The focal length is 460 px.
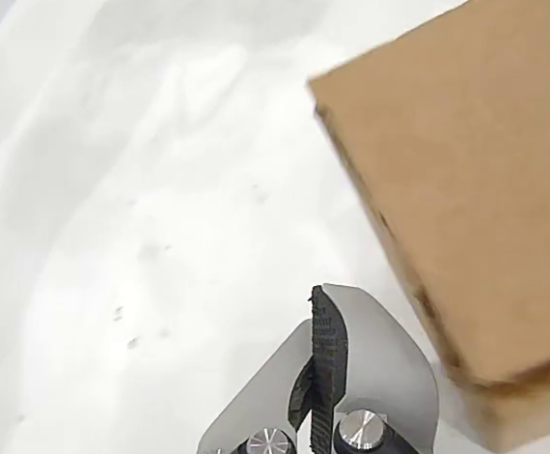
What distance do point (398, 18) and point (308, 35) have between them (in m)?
0.052

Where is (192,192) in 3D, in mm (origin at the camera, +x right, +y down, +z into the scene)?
(-46, -18, 261)

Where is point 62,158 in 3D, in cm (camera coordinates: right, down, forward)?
(-14.2, -4.4, 33.7)

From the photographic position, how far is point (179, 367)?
209mm

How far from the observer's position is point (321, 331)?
0.112m

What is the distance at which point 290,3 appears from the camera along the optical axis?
29.5 centimetres

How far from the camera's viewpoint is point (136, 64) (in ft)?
1.133

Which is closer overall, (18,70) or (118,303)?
(118,303)

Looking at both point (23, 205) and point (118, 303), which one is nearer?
point (118, 303)

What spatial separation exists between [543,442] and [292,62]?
0.224m

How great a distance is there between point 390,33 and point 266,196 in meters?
0.104

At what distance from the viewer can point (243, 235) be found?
0.229m

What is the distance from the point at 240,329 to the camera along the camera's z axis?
8.01 inches

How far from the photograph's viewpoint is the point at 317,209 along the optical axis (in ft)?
0.707

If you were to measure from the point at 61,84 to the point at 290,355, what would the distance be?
0.345 meters

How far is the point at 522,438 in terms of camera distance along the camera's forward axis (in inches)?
4.61

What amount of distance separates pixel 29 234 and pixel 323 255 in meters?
0.208

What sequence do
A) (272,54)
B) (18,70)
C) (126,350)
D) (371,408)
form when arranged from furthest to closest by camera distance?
(18,70) > (272,54) > (126,350) > (371,408)

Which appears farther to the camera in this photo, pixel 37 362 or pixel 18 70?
pixel 18 70

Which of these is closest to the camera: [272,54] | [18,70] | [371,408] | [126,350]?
[371,408]

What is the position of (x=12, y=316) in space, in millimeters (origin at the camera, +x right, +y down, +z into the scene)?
(-155, 52, 286)

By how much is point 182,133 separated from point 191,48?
6.8 cm

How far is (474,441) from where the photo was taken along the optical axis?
13.6 centimetres
